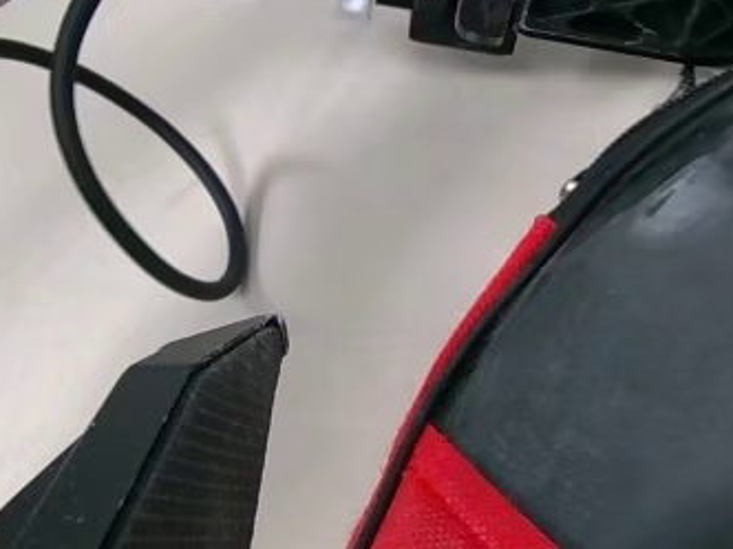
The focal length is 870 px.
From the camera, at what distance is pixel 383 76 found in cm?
29.0

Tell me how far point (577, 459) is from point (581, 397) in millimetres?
13

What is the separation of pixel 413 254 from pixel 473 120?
0.166 feet

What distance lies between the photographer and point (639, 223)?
0.586 ft

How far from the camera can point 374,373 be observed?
21.3cm

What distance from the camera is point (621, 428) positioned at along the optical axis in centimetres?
15.3

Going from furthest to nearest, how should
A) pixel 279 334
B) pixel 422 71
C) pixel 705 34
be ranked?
pixel 422 71, pixel 705 34, pixel 279 334

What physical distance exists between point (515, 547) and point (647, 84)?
141 millimetres

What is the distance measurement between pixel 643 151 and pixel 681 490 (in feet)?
0.262

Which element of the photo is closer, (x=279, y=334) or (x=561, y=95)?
(x=279, y=334)

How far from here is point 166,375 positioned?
8.2 centimetres

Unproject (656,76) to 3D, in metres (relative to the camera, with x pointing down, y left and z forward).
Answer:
(-0.055, -0.080, 0.230)

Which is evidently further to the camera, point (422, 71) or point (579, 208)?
point (422, 71)

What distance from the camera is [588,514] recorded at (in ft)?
0.479

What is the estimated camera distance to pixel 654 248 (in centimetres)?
17.3

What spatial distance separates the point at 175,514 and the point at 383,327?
0.149m

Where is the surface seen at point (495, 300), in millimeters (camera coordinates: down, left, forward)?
(6, -27, 181)

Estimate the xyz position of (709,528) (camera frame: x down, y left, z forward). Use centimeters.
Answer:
(4.2, -5.6, 13.6)

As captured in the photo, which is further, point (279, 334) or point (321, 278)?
point (321, 278)

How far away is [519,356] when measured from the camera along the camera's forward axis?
17.1 cm

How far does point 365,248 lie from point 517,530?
0.115 meters

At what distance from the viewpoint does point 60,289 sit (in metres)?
0.295

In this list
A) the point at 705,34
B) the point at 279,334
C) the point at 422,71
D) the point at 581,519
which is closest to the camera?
the point at 279,334
